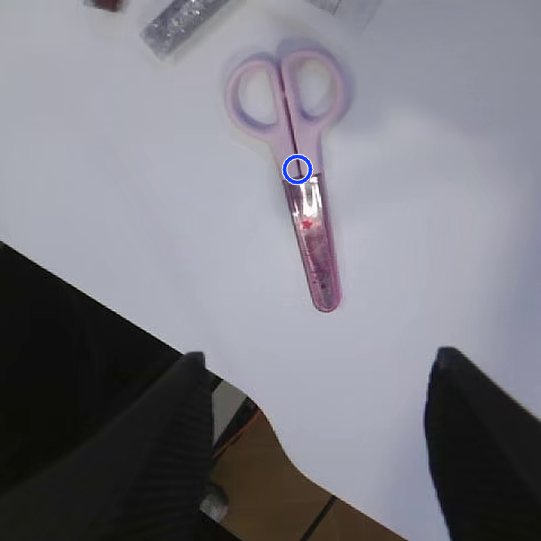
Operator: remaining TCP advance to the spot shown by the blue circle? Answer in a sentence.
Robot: The gripper's remaining advance to be level with the spot shown by the blue circle is 0.148 metres.
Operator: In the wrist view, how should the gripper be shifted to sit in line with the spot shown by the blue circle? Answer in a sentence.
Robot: To line the gripper up with the spot shown by the blue circle, it should move 0.006 metres left and 0.001 metres up.
